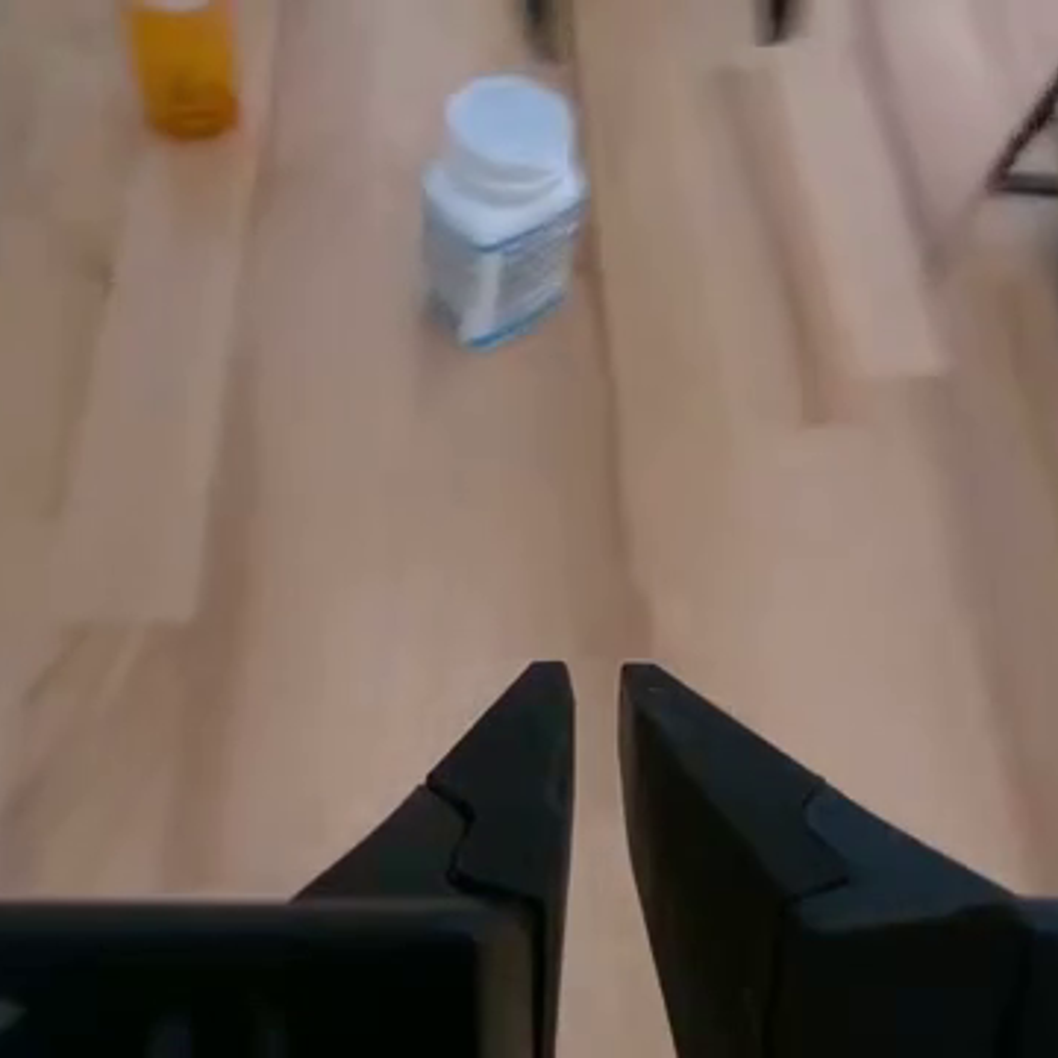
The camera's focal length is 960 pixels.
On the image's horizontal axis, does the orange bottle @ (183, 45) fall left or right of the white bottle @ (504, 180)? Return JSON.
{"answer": "left"}

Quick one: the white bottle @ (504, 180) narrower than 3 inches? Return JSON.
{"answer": true}

